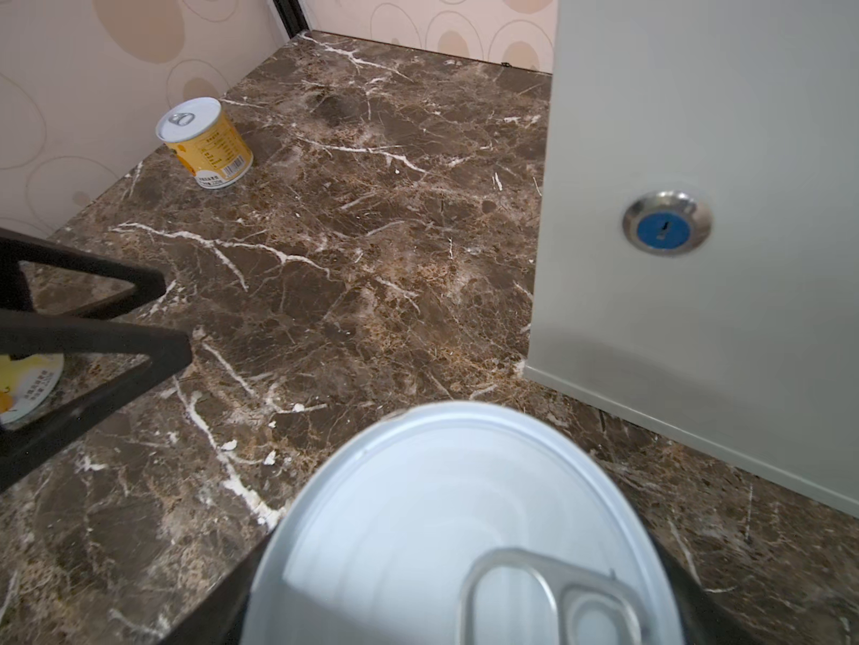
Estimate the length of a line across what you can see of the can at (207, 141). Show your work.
Real size ≈ 7.0 cm
Opposite edges: (180, 161), (232, 125)
Size in the image = √((232 − 180)² + (161 − 125)²) = 63 px
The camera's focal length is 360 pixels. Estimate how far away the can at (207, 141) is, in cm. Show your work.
Distance = focal length × real size / size in the image = 360 × 7.0 / 63 = 40.0 cm
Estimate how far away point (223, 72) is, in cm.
60.1
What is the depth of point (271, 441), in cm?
28.5
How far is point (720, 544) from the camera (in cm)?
21.9
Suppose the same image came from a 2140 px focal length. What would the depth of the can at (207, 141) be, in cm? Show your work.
Distance = focal length × real size / size in the image = 2140 × 7.0 / 63 = 237.8 cm
